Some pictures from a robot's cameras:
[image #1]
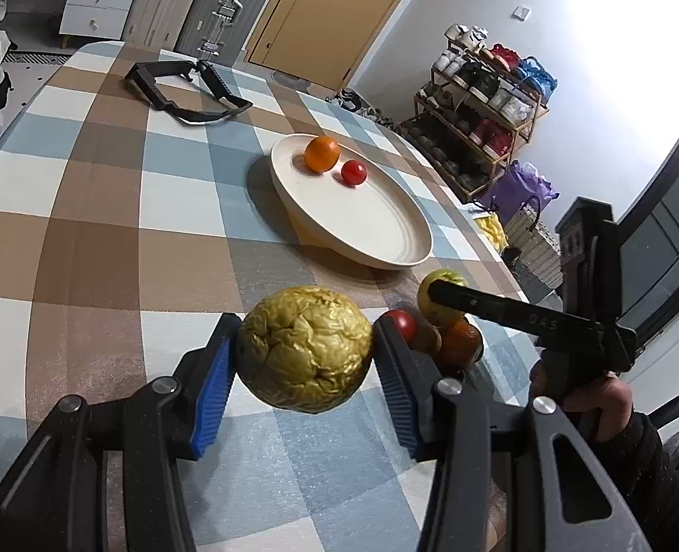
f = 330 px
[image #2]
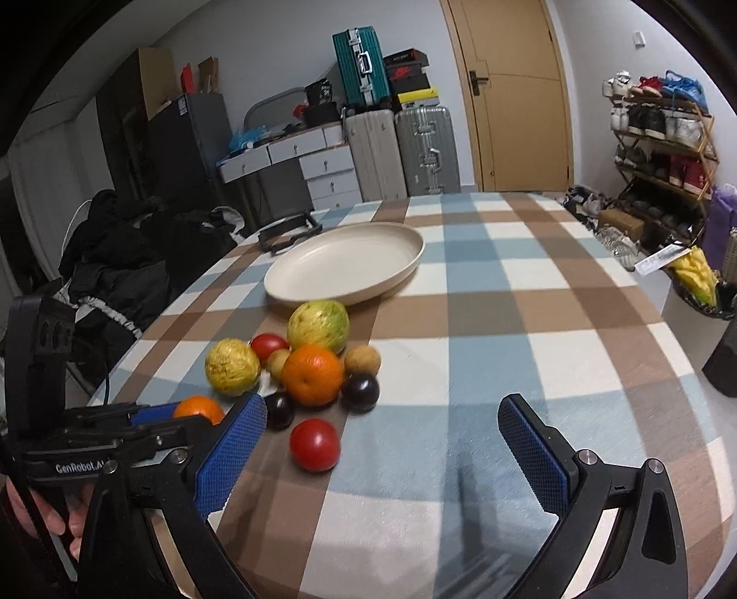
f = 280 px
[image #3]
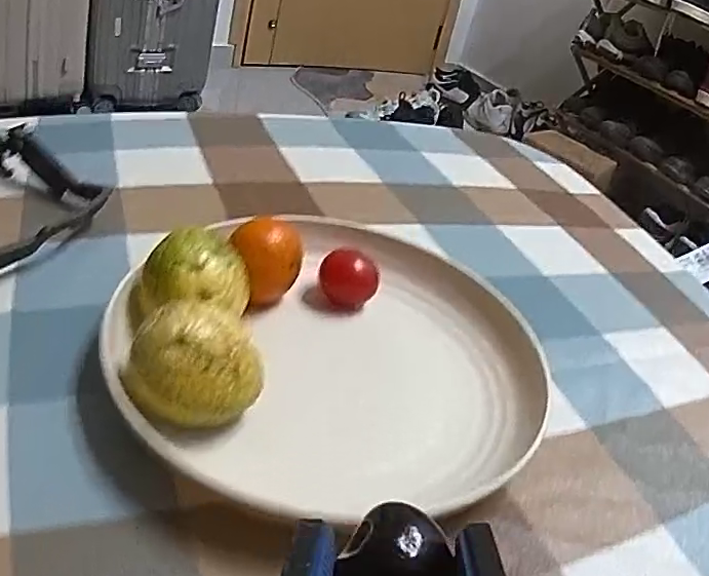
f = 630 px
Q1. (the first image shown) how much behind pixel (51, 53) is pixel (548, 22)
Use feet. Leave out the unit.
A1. 1.3

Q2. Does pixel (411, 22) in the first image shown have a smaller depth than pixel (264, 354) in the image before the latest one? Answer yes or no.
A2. No.

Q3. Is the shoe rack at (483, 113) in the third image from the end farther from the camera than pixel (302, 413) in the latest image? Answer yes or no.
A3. Yes.

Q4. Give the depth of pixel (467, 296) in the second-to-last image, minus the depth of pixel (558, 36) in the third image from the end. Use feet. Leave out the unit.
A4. -3.1

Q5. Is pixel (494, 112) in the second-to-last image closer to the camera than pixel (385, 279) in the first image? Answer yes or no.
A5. No.

